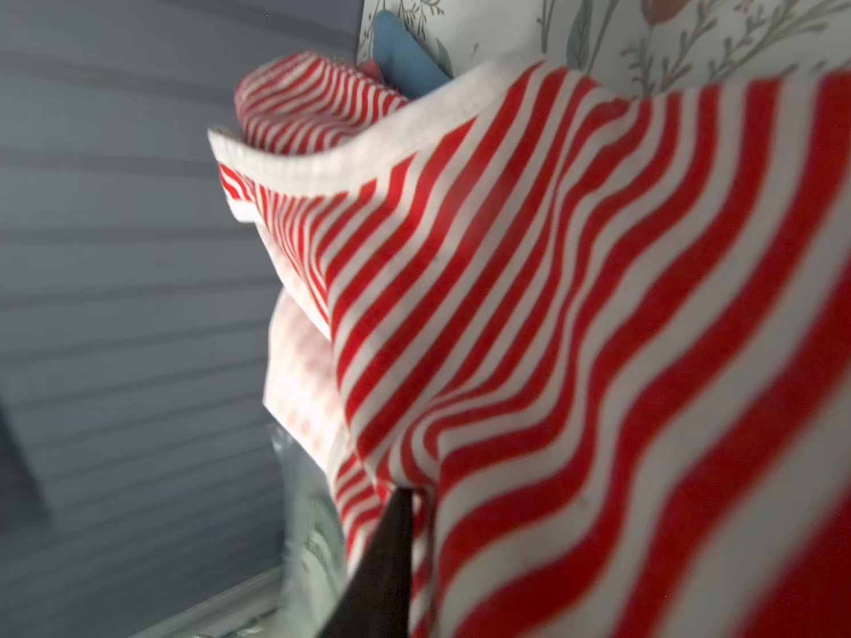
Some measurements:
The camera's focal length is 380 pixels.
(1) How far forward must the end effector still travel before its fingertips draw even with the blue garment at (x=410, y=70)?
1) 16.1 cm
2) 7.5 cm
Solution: 1)
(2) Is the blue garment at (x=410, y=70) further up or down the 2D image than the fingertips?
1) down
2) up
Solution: 2)
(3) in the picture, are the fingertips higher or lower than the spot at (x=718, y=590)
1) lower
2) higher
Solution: 2)
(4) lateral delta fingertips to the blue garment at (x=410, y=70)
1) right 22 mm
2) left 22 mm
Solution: 2)
